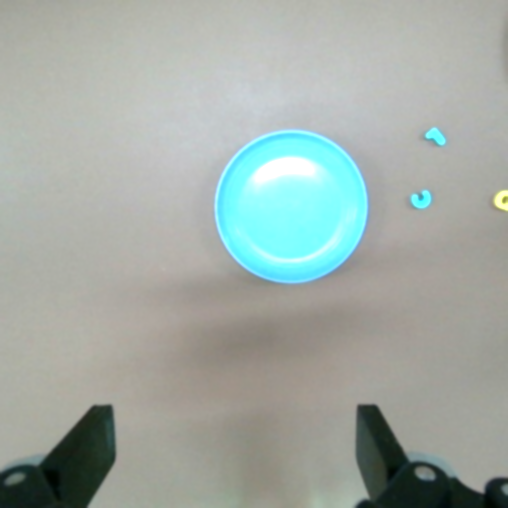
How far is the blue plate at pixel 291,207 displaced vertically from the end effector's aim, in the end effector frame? up: 9.6 cm
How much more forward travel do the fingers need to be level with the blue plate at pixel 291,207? approximately 39.4 cm
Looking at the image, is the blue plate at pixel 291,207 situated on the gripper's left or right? right
